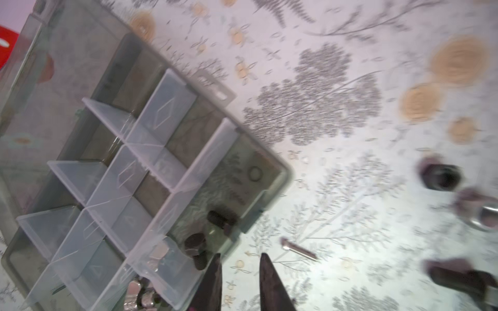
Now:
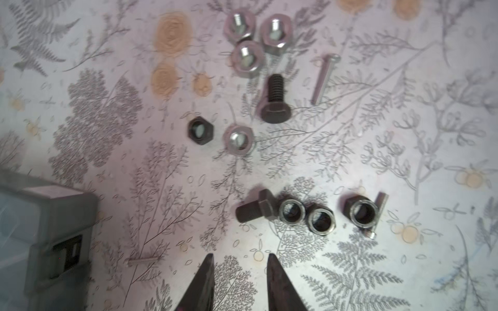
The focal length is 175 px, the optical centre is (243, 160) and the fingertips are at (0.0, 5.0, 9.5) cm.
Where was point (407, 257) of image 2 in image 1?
out of view
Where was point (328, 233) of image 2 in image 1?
out of view
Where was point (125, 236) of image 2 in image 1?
[290, 220]
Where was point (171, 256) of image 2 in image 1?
[329, 263]
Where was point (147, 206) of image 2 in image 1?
[329, 208]
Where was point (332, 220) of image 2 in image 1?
out of view
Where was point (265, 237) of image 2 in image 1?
[442, 305]
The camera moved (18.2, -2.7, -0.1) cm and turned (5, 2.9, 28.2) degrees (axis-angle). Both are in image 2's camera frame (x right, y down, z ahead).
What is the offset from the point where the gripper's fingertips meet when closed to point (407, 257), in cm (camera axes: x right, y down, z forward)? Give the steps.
Match in image 1: out of view, so can't triangulate
Depth ≈ 13.5 cm
Right of the camera ≈ 12.7 cm
Down from the camera ≈ 7.1 cm
From the fingertips = (right, down, depth) - fingertips = (12.7, 7.1, 13.5) - (0.0, 5.0, 9.5) = (12.7, 2.1, 4.0) cm
Between the fingers? no
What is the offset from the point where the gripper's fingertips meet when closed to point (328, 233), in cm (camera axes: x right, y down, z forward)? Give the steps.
Match in image 1: out of view, so can't triangulate
Depth ≈ 13.4 cm
Right of the camera ≈ 6.5 cm
Down from the camera ≈ 5.3 cm
From the fingertips = (right, down, depth) - fingertips = (6.5, 5.3, 13.4) - (0.0, 5.0, 9.5) = (6.5, 0.3, 3.9) cm
Between the fingers? no
